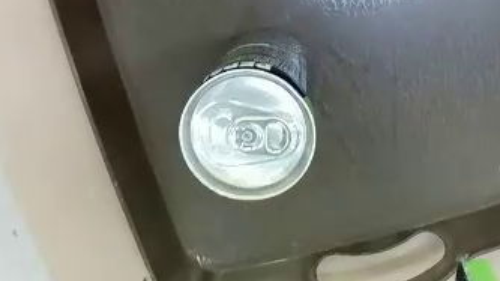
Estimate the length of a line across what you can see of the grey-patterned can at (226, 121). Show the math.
Actual size: about 5.1 cm
Edges: (179, 128), (309, 109)
Size in pixels = sqrt((309 - 179)^2 + (128 - 109)^2) = 131 px
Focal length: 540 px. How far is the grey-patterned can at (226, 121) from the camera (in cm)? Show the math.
Depth = focal length * actual size / size in pixels = 540 * 5.1 / 131 = 21.0 cm
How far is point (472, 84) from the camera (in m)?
0.317
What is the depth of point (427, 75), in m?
0.316
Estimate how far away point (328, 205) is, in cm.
34.4
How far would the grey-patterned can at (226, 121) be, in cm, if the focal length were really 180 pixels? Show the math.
Depth = focal length * actual size / size in pixels = 180 * 5.1 / 131 = 7.0 cm
